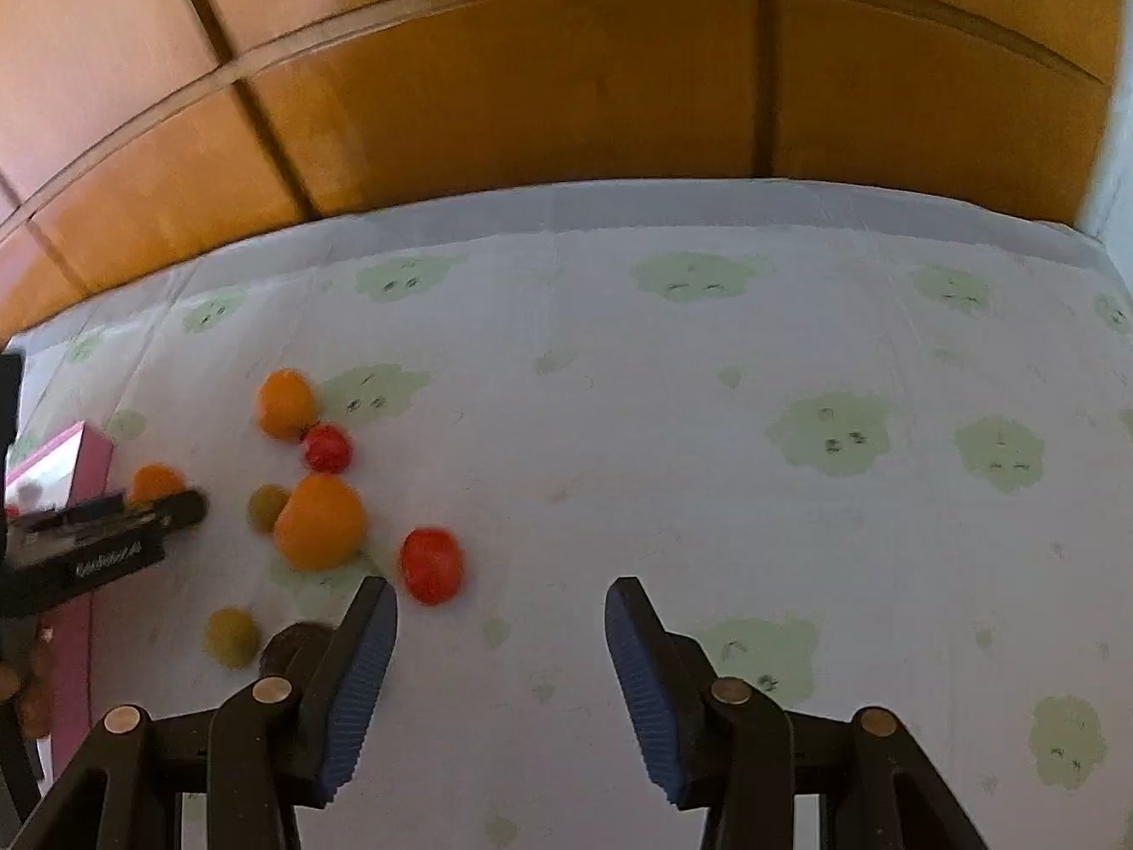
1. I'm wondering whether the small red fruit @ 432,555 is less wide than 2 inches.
yep
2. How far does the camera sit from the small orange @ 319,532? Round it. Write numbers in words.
eight inches
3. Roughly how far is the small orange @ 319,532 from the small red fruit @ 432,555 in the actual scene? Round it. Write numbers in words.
two inches
